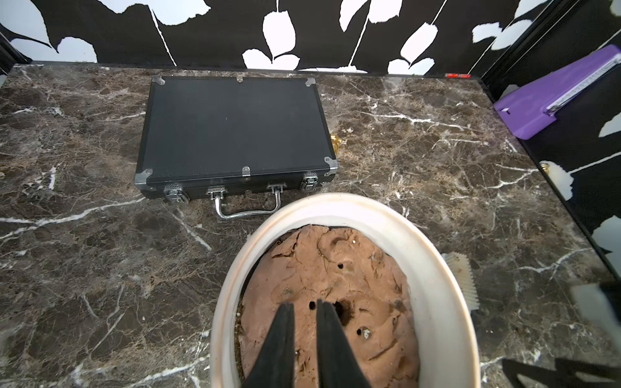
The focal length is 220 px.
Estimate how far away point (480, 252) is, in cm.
40.0
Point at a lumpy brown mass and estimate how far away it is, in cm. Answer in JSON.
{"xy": [328, 264], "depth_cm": 22.7}
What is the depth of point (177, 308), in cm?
28.6
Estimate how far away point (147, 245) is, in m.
0.314
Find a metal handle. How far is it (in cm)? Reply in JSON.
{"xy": [277, 190], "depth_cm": 36.8}
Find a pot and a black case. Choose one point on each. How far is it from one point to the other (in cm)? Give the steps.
Pot: at (443, 322), depth ≈ 19.0 cm
Black case: at (236, 135), depth ≈ 35.1 cm
Difference in the image plane ≈ 30.0 cm
Depth difference = 35.1 - 19.0 = 16.1 cm
Distance = sqrt(difference in the image plane^2 + depth difference^2) = sqrt(30.0^2 + 16.1^2) = 34.0 cm
